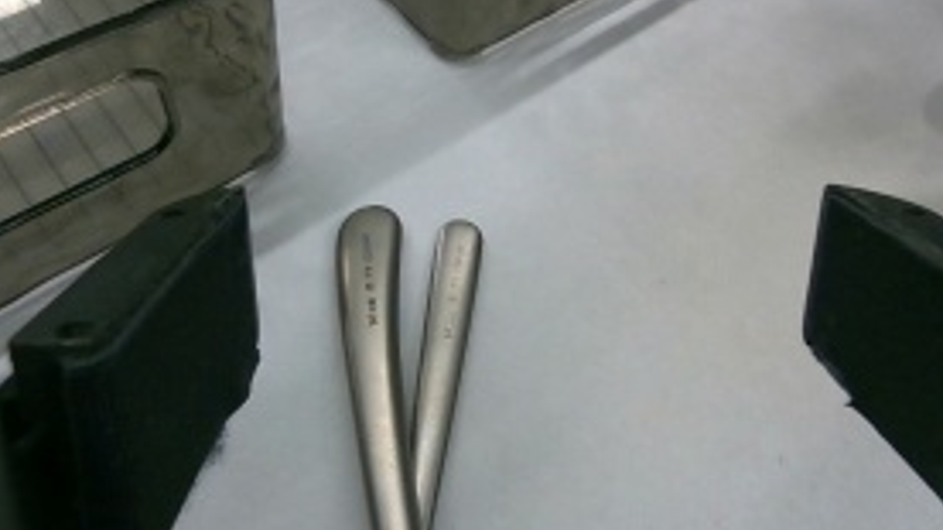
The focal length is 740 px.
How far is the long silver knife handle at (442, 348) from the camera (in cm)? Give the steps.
Physical size ≈ 7.8 cm
Opposite edges: (419, 505), (462, 222)
Size in pixels = sqrt((462 - 419)^2 + (505 - 222)^2) = 286 px
Distance = focal length * physical size / size in pixels = 740 * 7.8 / 286 = 20.2 cm
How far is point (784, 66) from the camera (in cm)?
27.9
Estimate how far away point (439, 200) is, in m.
0.225
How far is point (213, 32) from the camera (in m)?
0.168
